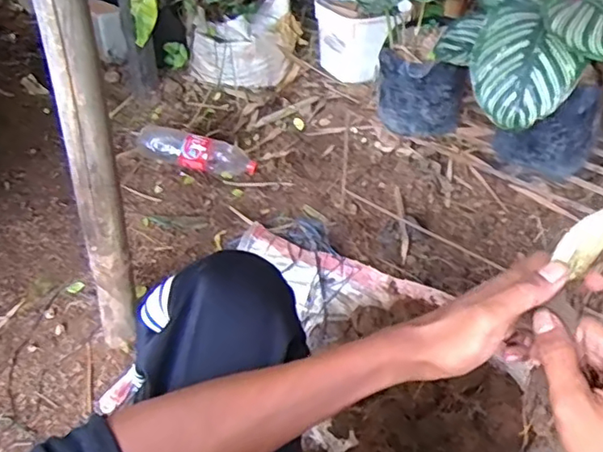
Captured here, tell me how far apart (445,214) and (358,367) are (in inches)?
40.00

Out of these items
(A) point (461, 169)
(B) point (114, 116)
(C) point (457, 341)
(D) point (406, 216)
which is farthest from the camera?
(B) point (114, 116)

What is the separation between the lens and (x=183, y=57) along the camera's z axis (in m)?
1.841

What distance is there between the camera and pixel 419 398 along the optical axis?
2.995 ft

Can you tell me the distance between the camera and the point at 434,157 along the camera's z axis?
150.3cm

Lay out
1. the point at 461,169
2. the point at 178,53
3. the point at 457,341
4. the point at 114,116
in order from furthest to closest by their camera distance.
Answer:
the point at 178,53, the point at 114,116, the point at 461,169, the point at 457,341

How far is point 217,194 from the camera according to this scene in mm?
1420

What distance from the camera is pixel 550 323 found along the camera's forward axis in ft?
1.348

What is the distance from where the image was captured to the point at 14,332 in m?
1.058

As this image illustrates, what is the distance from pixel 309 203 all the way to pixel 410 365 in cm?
98.1

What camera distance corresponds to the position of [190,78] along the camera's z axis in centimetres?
185.2

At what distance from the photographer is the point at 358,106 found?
5.653 feet

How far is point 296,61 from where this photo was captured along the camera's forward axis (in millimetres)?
1875

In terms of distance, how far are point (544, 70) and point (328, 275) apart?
22.41 inches

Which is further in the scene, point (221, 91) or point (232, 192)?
point (221, 91)

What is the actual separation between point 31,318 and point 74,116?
55.0 centimetres

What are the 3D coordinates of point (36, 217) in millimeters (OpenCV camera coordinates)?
(-639, -21, 1329)

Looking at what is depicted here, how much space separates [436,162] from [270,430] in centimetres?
114.2

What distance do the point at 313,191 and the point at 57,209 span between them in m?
0.632

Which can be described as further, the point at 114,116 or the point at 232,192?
the point at 114,116

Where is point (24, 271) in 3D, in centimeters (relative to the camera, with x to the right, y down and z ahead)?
(-59.2, 9.7, 118.2)

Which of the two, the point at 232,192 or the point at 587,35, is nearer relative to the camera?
the point at 587,35

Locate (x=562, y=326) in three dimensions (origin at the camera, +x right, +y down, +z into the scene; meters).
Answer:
(0.175, 0.066, 0.409)
